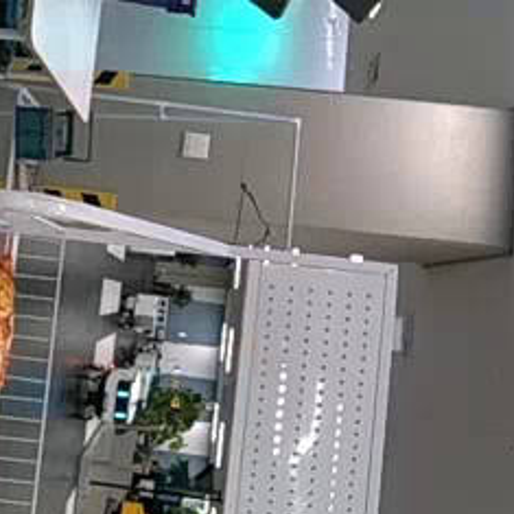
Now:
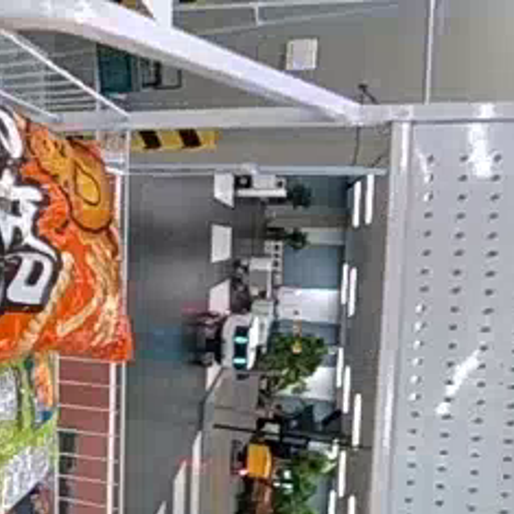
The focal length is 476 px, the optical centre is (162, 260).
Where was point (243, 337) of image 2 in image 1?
[125, 392]
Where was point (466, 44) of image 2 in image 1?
[324, 159]
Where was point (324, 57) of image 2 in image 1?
[215, 150]
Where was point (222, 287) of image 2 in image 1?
[108, 340]
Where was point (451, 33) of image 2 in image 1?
[313, 149]
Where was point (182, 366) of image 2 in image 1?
[62, 419]
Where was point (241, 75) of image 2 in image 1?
[154, 236]
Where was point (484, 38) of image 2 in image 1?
[336, 156]
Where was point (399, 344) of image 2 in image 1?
[246, 412]
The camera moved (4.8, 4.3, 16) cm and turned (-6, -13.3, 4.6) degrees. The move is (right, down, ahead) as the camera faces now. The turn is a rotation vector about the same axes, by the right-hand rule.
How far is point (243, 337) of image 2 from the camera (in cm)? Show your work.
In image 1: (125, 392)
Lens distortion: small
Without the rotation = (125, 392) rotated by (6, 13.3, -4.6) degrees = (244, 339)
Parallax in y = 339 − 337 = 2 px, too small to triangulate
Estimated depth ≈ 586.7 cm
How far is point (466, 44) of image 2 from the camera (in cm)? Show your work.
In image 1: (324, 159)
Lens distortion: too large to triangulate
Estimated depth ≈ 179.3 cm
